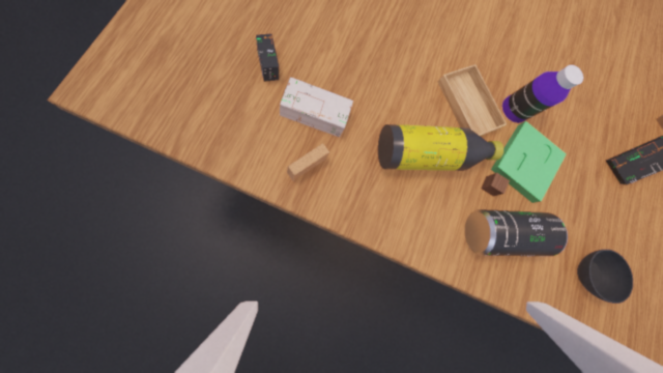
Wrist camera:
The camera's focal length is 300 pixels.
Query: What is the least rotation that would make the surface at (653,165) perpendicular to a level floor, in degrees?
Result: roughly 55°
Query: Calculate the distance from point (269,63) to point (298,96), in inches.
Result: roughly 2.5 in
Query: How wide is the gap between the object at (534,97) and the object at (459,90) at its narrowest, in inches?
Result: roughly 1.1 in
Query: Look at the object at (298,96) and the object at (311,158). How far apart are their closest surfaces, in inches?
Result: roughly 1.3 in
